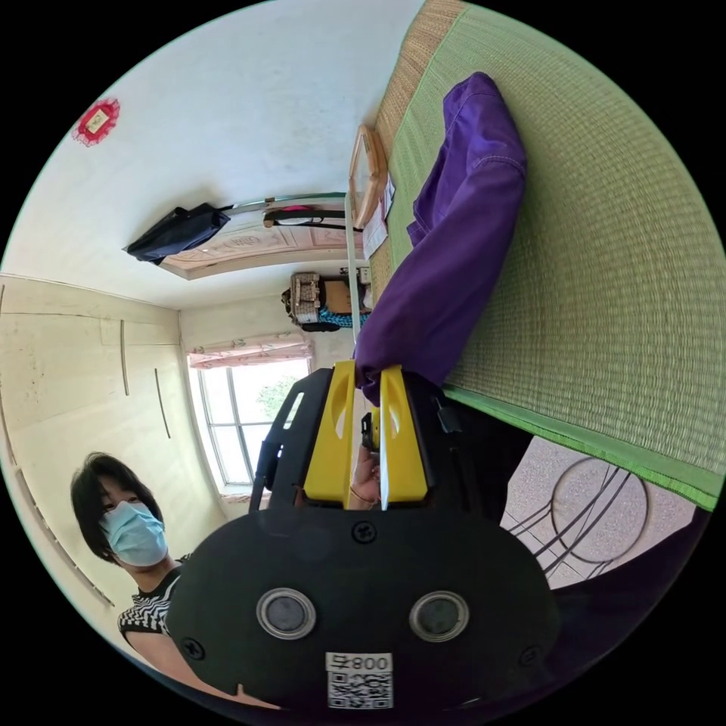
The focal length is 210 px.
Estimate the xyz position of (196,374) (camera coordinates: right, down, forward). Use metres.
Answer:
(-3.413, 0.076, 3.435)

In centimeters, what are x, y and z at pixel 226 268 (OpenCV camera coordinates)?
(-172.1, -124.4, 208.8)

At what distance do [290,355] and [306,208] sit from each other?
2645mm

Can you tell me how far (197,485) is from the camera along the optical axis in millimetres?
3140

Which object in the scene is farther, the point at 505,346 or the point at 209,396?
the point at 209,396

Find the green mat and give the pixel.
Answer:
[606, 249]

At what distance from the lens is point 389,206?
666 millimetres

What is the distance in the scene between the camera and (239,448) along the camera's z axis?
395.9 centimetres

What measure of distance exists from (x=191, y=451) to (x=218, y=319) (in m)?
2.669

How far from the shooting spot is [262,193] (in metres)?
1.013

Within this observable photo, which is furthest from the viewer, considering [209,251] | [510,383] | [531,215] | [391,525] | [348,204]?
[209,251]

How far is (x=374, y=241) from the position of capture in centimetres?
89.6

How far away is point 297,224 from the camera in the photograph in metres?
1.297

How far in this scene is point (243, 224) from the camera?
50.11 inches

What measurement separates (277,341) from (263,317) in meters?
0.498

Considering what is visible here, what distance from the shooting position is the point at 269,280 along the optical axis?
8.930ft

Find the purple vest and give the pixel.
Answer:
(454, 249)

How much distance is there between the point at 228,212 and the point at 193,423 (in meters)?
4.137

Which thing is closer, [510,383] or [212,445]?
[510,383]
